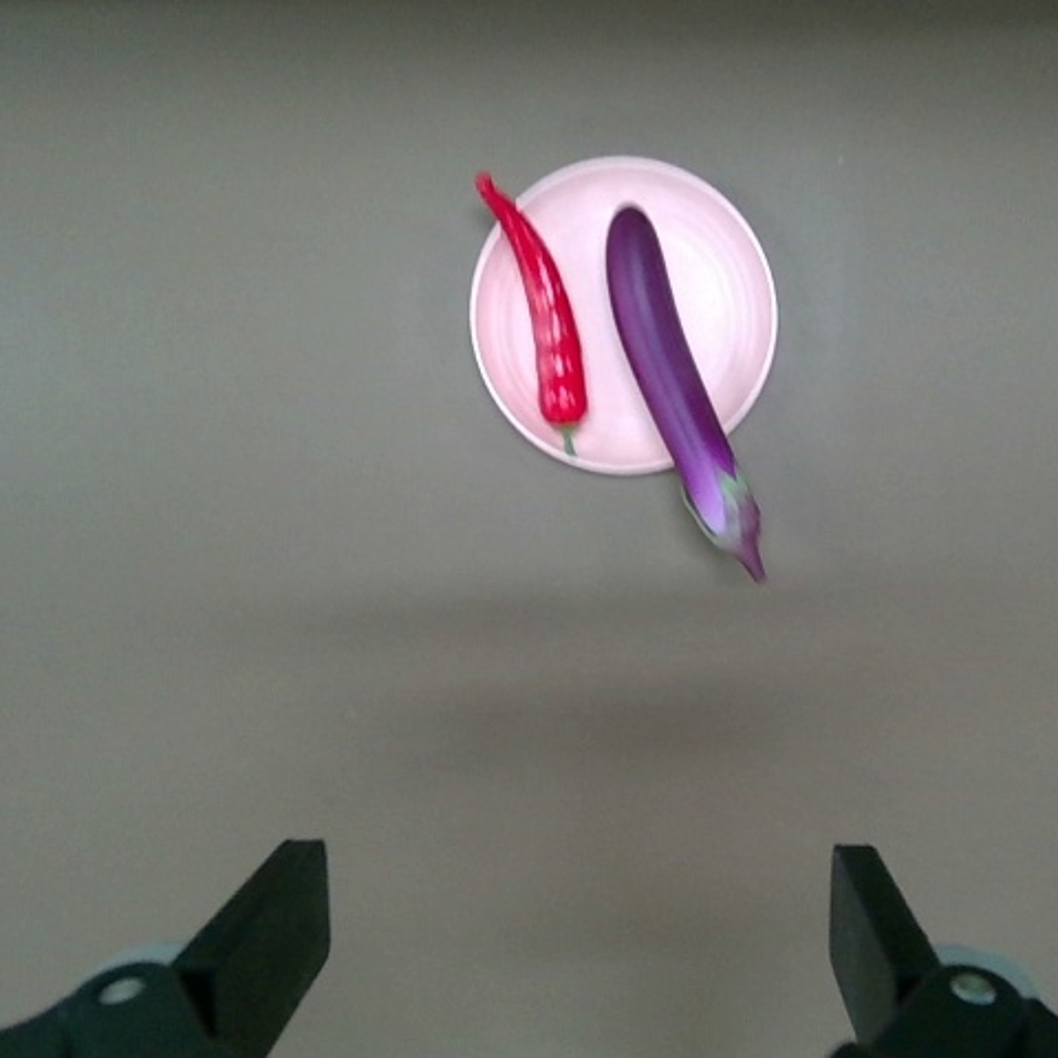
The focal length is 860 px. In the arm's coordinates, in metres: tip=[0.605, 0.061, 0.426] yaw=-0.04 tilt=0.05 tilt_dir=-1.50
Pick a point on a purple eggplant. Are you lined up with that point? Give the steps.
Purple eggplant: pixel (721, 501)
Spot straight below the gripper: (619, 543)
Error right in the picture ≈ 0.064 m
Error up in the picture ≈ 0.034 m
Picture right, in the arm's axes = (cos(yaw), sin(yaw)) = (cos(-0.04), sin(-0.04)) = (0.999, -0.040)
Picture up, in the arm's axes = (-sin(yaw), cos(yaw)) = (0.040, 0.999)
Move = error right · picture right + error up · picture up = 0.064 · (0.999, -0.040) + 0.034 · (0.040, 0.999) = (0.065, 0.031) m
Goal = tip + move = (0.605, 0.061) + (0.065, 0.031) = (0.670, 0.092) m
Distance to move = √(0.065² + 0.031²) = 0.072 m
Lined up (within 0.02 m)? 0.072 ≥ 0.02, so no
